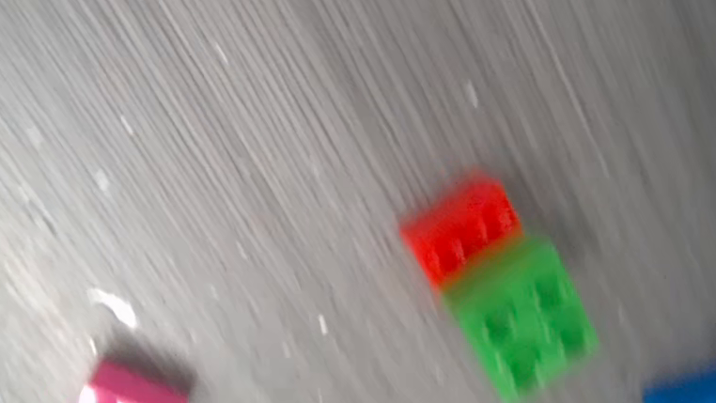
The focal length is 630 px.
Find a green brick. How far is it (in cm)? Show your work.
Location: (516, 306)
Edge pixels: (472, 346), (574, 287)
Apparent size = √((574 - 472)² + (346 - 287)²) = 118 px
True size ≈ 3.2 cm
Depth = focal length × true size / apparent size = 630 × 3.2 / 118 = 17.1 cm
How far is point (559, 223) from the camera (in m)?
0.206
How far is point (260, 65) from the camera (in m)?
0.182
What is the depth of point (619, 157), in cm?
20.3
